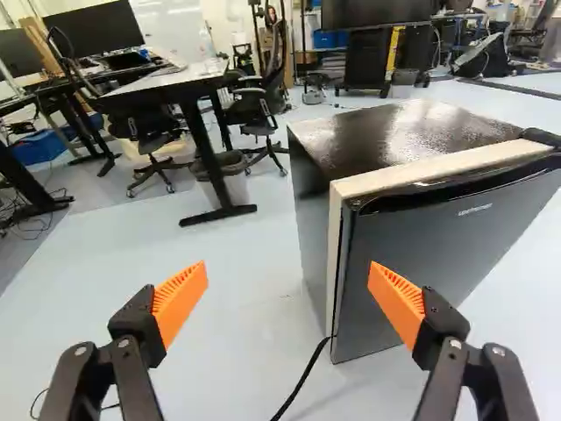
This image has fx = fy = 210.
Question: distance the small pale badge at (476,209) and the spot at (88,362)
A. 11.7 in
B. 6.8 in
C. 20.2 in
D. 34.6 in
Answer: C.

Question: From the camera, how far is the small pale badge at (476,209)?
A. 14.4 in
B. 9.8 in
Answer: A.

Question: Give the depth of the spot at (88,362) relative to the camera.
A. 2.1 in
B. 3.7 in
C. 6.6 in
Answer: B.

